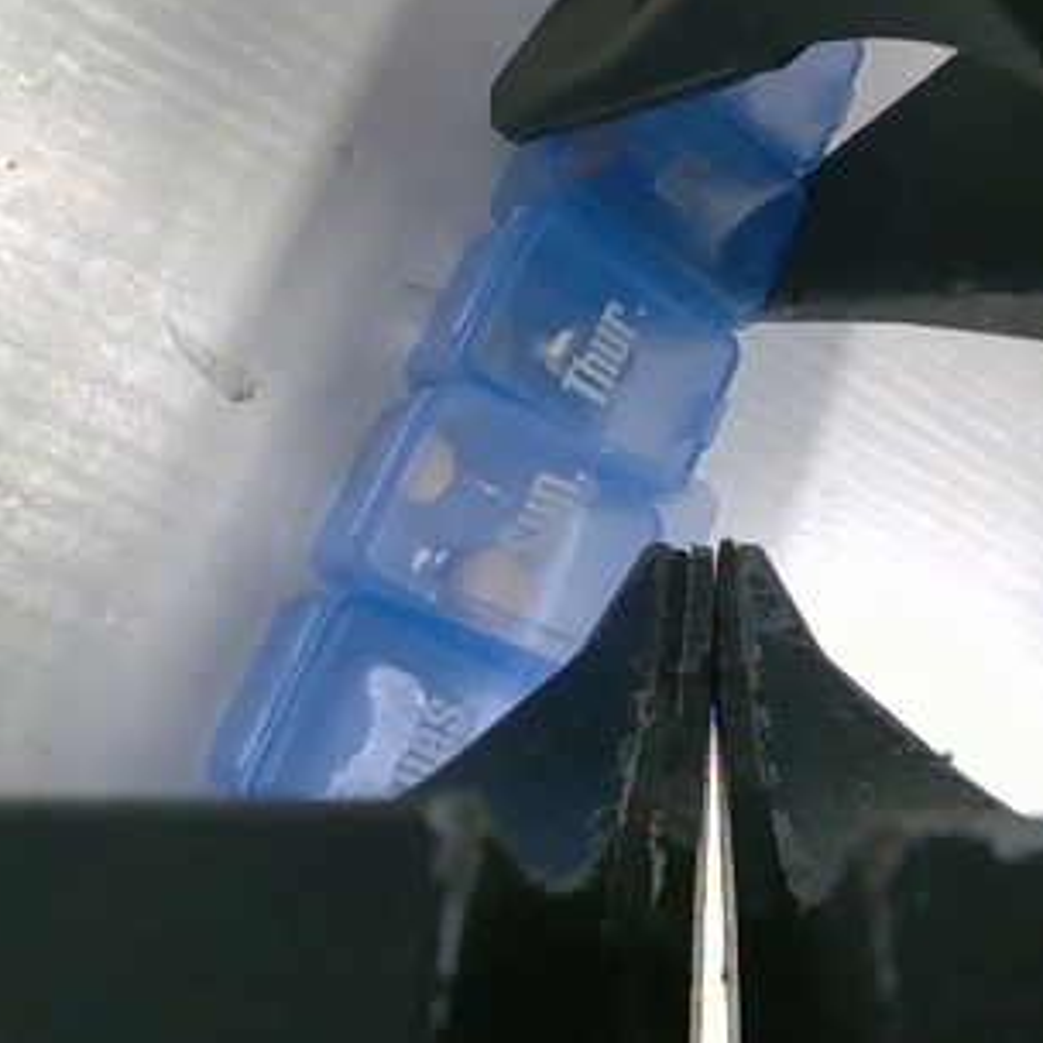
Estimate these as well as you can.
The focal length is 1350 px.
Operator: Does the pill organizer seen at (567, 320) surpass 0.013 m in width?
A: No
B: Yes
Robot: B: Yes
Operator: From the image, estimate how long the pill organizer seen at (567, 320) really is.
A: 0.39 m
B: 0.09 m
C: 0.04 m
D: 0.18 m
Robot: C: 0.04 m
